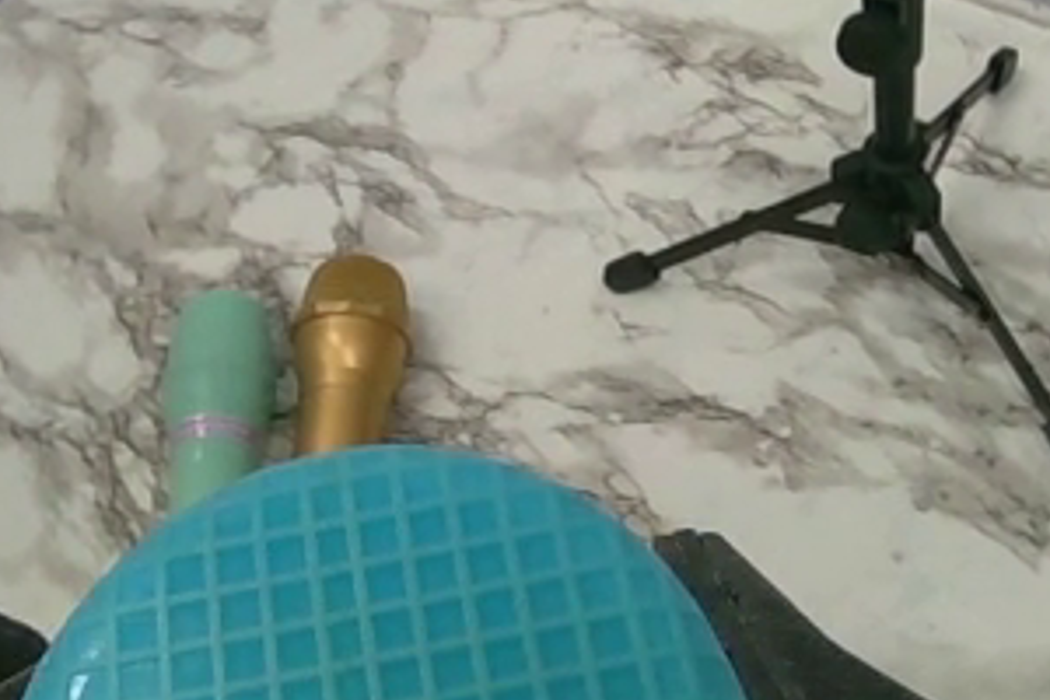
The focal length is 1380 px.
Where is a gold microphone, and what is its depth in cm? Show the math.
Location: (348, 330)
Edge pixels: (295, 355), (407, 355)
Size in the image = 407 - 295 = 112 px
True size ~ 4.4 cm
Distance = focal length * true size / size in the image = 1380 * 4.4 / 112 = 54.2 cm
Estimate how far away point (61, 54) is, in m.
0.730
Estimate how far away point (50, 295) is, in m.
0.641
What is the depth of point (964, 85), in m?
0.589
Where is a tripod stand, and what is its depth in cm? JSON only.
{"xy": [883, 197], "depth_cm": 49.4}
